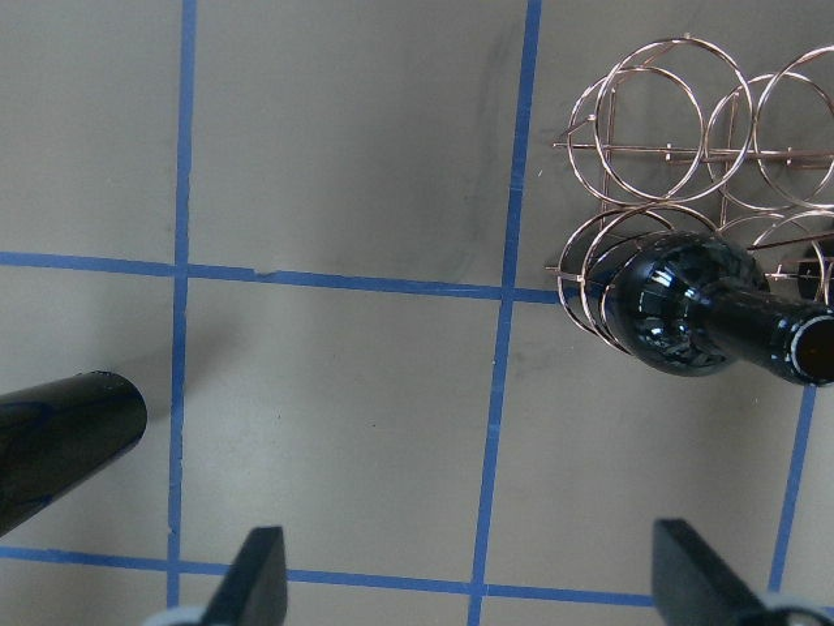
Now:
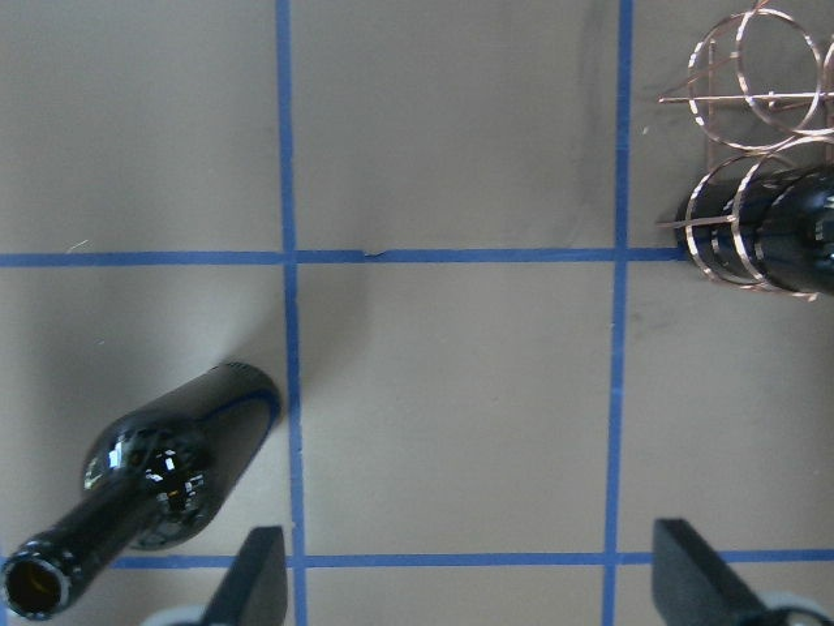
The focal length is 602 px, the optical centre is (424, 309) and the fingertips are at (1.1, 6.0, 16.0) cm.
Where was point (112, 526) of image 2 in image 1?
out of view
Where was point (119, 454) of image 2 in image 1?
out of view
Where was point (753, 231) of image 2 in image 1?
[598, 292]
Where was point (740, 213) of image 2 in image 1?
[588, 273]
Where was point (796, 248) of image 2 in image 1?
[622, 316]
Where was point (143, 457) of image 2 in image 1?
out of view
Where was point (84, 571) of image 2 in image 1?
out of view
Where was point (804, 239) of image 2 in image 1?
[627, 308]
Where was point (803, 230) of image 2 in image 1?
[626, 299]
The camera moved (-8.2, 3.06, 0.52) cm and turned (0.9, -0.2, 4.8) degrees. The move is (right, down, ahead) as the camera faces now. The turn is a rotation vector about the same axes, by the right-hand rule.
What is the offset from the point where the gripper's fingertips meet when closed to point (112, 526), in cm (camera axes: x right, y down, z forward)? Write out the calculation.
Match in image 1: out of view, so can't triangulate
Depth ≈ 24.4 cm
Right of the camera = (x - centre x) · depth / focal length = (112 - 424) · 24.4 / 602 = -12.6 cm
Down from the camera = (y - centre y) · depth / focal length = (526 - 309) · 24.4 / 602 = 8.8 cm
From the fingertips = (right, down, depth) - fingertips = (-12.6, 8.8, 24.4) - (1.1, 6.0, 16.0) = (-13.7, 2.8, 8.4) cm
Is that point where the fingertips would close? no
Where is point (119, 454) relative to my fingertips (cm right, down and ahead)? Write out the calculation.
Match in image 1: out of view, so can't triangulate
Depth ≈ 29.0 cm
Right of the camera = (x - centre x) · depth / focal length = (119 - 424) · 29.0 / 602 = -14.7 cm
Down from the camera = (y - centre y) · depth / focal length = (454 - 309) · 29.0 / 602 = 7.0 cm
From the fingertips = (right, down, depth) - fingertips = (-14.7, 7.0, 29.0) - (1.1, 6.0, 16.0) = (-15.8, 1.0, 13.0) cm
Is that point where the fingertips would close? no
